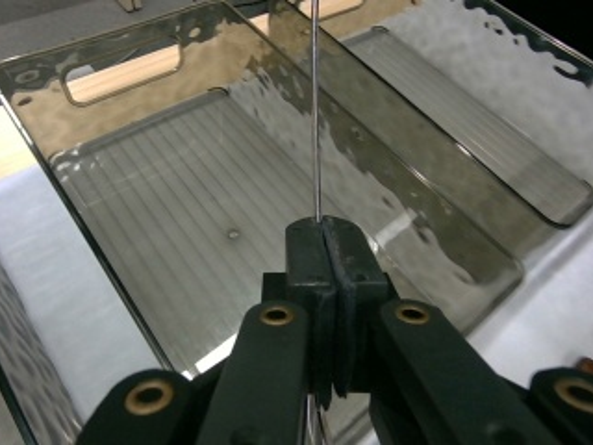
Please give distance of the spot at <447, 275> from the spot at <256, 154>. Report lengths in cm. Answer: 16.0
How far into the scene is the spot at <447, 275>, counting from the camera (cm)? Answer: 23.0
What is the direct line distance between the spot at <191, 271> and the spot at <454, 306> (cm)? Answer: 15.8
